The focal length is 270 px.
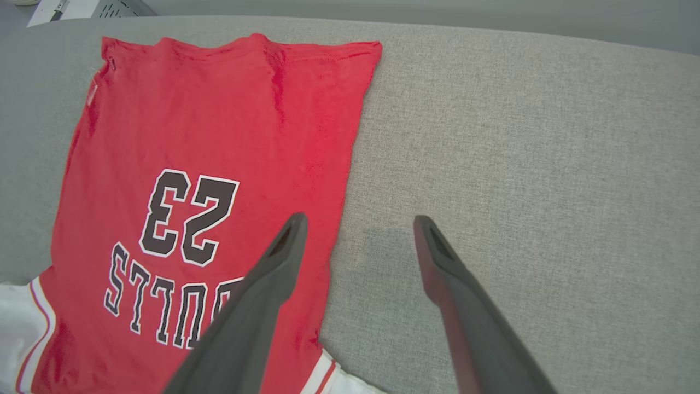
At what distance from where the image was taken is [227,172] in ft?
0.813

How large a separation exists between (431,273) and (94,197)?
0.345m

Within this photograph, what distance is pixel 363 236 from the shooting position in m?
0.219

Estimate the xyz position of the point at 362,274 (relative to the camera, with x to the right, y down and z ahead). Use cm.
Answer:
(1.1, 6.2, 21.5)

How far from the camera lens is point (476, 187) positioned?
0.213m

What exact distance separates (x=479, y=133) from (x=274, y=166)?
0.589 ft

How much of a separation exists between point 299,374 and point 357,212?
13.5cm

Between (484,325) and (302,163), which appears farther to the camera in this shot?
(302,163)

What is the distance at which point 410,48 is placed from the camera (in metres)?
0.255

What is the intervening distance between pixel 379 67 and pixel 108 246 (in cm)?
31.9

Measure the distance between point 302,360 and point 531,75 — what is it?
0.308 meters

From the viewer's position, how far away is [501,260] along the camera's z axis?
201 mm

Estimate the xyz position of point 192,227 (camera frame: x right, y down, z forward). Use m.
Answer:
(-0.143, 0.028, 0.244)

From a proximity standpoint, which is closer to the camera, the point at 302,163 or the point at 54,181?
the point at 302,163

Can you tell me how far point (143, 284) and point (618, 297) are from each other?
39.4 cm

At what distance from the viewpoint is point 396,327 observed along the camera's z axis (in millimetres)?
206

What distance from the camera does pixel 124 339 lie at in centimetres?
24.4

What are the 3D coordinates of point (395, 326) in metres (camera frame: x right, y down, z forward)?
(0.036, 0.100, 0.206)

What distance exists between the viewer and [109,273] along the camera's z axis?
0.255m

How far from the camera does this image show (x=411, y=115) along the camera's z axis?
235 millimetres

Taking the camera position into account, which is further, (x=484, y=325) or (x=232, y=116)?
(x=232, y=116)

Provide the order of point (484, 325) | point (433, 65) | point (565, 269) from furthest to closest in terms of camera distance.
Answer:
point (433, 65) → point (565, 269) → point (484, 325)

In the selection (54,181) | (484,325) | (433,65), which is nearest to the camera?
(484,325)
